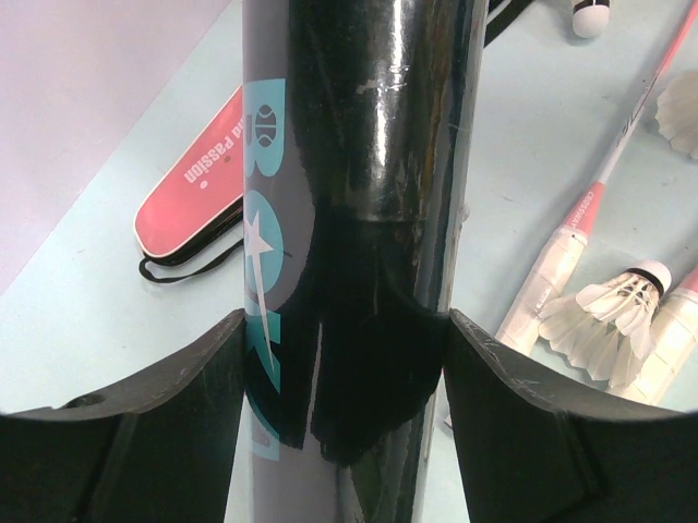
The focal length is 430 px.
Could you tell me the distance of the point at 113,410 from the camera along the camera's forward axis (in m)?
0.071

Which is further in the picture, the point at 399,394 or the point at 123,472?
the point at 399,394

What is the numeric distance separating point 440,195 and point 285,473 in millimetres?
89

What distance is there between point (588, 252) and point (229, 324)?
0.912ft

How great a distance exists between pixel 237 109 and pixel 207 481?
18.18 inches

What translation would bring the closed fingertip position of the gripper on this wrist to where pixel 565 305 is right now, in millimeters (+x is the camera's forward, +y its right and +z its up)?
(126, 140, -9)

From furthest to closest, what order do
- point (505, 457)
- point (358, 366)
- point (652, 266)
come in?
point (652, 266)
point (358, 366)
point (505, 457)

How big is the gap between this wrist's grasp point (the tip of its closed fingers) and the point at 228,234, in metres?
0.326

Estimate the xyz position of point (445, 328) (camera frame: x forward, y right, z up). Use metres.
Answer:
(0.127, 0.028, -0.019)

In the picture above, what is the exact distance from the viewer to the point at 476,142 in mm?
372

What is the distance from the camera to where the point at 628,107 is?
33.1 centimetres

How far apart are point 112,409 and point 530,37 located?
1.431 feet

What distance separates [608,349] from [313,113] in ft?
0.827

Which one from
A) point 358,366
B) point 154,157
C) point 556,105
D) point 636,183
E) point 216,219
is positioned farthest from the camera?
point 154,157

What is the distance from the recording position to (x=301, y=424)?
117mm

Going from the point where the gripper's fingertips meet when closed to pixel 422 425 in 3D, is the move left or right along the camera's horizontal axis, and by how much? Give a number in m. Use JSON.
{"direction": "right", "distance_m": 0.023}

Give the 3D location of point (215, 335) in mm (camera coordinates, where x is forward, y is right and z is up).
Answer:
(121, -39, -20)

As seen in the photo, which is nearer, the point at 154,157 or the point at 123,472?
the point at 123,472

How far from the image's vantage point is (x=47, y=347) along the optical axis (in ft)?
1.655

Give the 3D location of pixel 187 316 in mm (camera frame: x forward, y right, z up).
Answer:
(436, -170, -53)

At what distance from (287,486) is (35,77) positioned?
55.5cm

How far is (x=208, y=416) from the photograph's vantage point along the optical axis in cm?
9.9

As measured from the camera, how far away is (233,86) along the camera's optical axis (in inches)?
20.37

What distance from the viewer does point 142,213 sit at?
1.588ft

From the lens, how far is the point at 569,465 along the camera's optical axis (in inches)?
2.41

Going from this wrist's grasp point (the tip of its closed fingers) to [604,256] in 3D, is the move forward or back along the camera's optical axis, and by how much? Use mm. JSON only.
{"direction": "forward", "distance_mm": 156}

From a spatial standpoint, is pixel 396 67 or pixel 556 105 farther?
pixel 556 105
